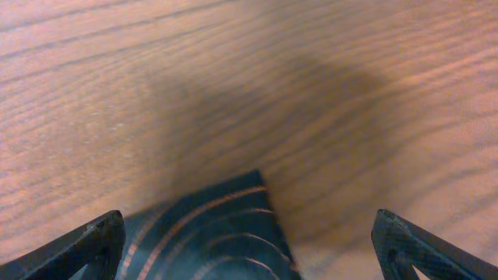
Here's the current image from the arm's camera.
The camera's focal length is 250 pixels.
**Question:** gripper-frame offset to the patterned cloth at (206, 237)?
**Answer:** 2.0 centimetres left; 2.5 centimetres down; 2.1 centimetres forward

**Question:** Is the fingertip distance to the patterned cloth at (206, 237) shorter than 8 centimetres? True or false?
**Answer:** true

